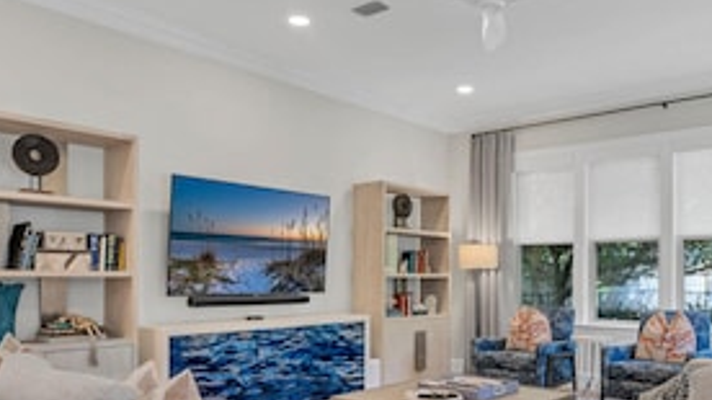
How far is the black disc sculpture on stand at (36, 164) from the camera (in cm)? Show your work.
Edge pixels: (36, 132), (36, 189)
Physical span ~ 31.7 cm
Span in the image = 189 - 132 = 57 px
Focal length ~ 620 px
Distance from the camera = focal length * physical span / span in the image = 620 * 31.7 / 57 = 344.8 cm
